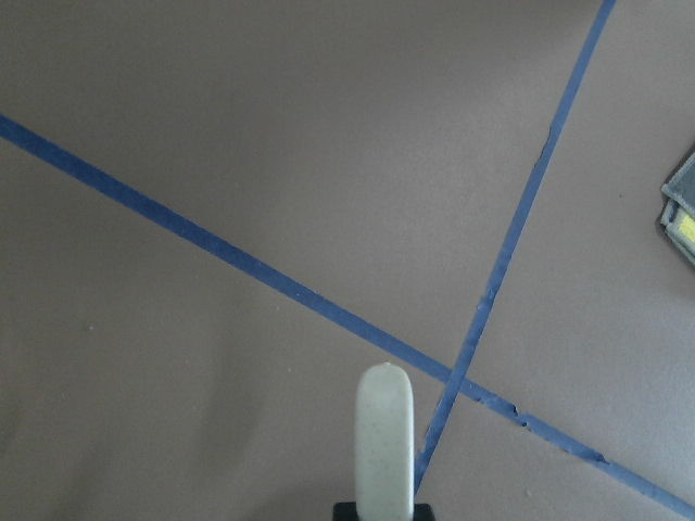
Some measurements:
At what distance from the camera does the surface at 523,484 appear?
Roughly 324 millimetres

What distance is there between the surface at 168,197 and the surface at 113,433?
Roughly 122 millimetres

I need to know which is nearer the camera, the surface at 490,68 or the surface at 113,433.
The surface at 113,433

For this image, determine the depth of the surface at 498,326.
Roughly 330 millimetres

Checking: how far is the surface at 345,50 from my camera right now?
Roughly 313 millimetres

